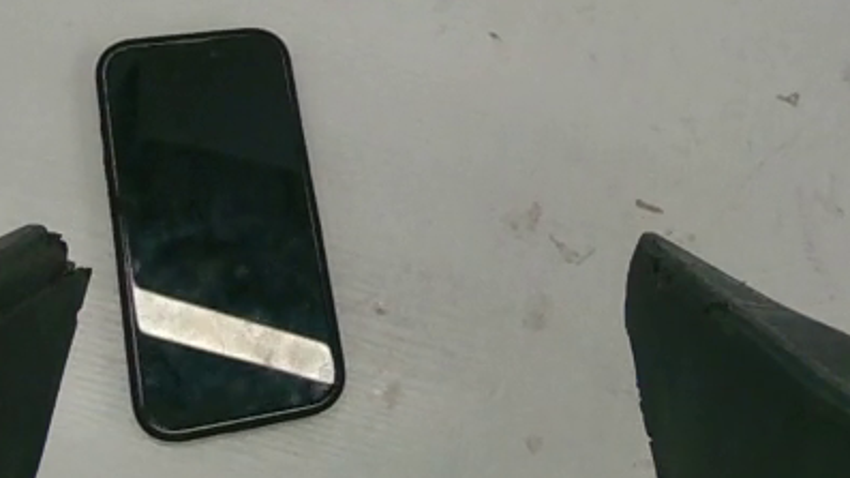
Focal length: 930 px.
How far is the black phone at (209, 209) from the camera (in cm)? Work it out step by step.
True size ≈ 15.0 cm
Edge pixels: (180, 34), (245, 425)
Apparent size = sqrt((245 - 180)^2 + (425 - 34)^2) = 396 px
Depth = focal length * true size / apparent size = 930 * 15.0 / 396 = 35.2 cm
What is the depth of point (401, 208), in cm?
37.1
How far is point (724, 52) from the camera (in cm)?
42.1
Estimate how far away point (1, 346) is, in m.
0.121
